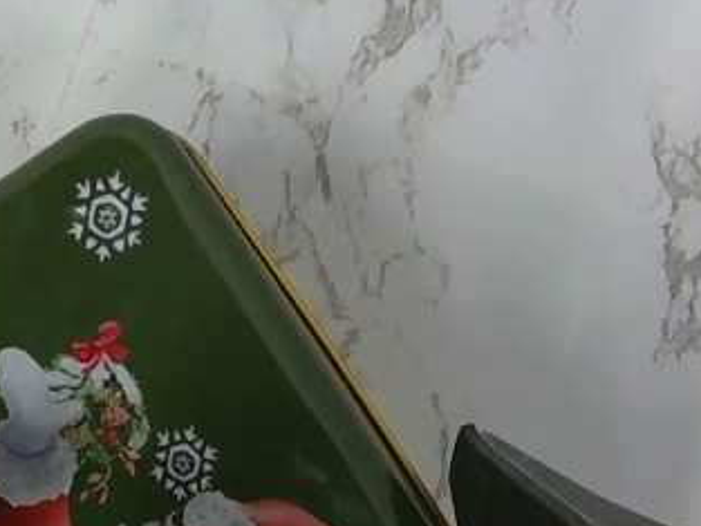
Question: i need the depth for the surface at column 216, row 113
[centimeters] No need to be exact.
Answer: 21

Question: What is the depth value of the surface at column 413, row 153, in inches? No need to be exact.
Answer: 8

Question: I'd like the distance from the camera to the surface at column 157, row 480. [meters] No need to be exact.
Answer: 0.14

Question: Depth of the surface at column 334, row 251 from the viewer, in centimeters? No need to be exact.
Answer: 20

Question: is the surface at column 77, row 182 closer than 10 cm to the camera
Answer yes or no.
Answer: no

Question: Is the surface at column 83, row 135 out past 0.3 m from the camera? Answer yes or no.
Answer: no

